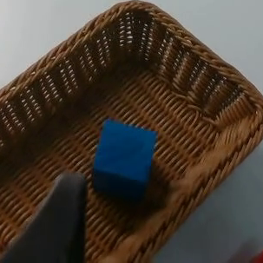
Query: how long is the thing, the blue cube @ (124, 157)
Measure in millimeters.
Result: The real-world length of the blue cube @ (124, 157) comes to approximately 70mm.
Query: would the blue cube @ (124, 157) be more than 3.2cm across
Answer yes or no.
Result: yes
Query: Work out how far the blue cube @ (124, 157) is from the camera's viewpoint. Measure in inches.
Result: In camera coordinates, the blue cube @ (124, 157) has a depth of 18.2in.
